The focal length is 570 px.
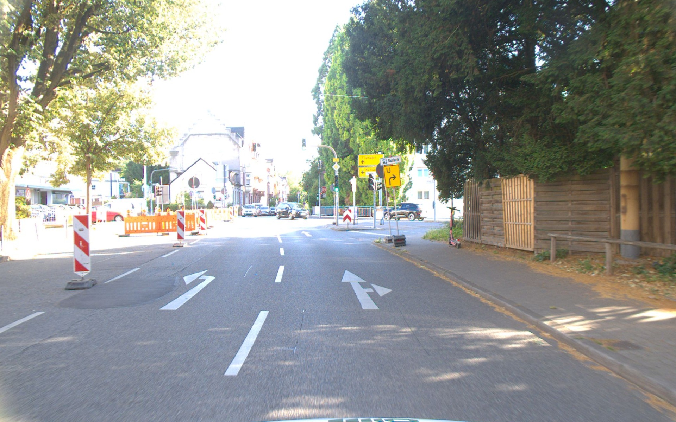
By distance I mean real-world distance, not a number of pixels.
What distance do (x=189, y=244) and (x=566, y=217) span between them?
12514 mm

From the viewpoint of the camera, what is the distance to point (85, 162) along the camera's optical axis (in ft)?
101

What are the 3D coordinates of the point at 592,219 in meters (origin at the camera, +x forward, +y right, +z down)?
(12.28, 5.37, 0.25)

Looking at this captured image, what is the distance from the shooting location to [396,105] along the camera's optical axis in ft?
53.5

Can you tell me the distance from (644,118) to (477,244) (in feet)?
26.1

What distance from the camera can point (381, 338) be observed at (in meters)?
6.24

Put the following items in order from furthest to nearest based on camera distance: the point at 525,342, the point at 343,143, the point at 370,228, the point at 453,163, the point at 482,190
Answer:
the point at 343,143 > the point at 370,228 > the point at 453,163 > the point at 482,190 > the point at 525,342

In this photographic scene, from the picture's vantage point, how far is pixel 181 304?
26.8 ft

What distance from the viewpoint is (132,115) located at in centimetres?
3215

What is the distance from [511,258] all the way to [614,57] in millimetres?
4592

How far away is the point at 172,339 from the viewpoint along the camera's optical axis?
20.2 ft

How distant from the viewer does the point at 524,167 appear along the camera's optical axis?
45.5 ft

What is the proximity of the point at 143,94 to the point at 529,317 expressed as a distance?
87.8 ft

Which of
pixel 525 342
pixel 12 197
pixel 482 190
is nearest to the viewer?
pixel 525 342

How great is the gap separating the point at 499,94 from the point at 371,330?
32.6ft

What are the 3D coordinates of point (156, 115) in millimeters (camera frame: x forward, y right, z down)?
(31737, -10432, -4887)

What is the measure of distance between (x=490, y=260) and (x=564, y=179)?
7.87 ft

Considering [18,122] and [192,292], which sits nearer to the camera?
[192,292]

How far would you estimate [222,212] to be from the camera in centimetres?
5050

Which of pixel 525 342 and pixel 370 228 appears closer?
pixel 525 342

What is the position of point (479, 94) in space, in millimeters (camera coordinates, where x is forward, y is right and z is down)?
(17774, 4232, -3383)

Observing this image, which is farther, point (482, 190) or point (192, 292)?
point (482, 190)

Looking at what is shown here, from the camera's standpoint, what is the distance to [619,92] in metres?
8.60
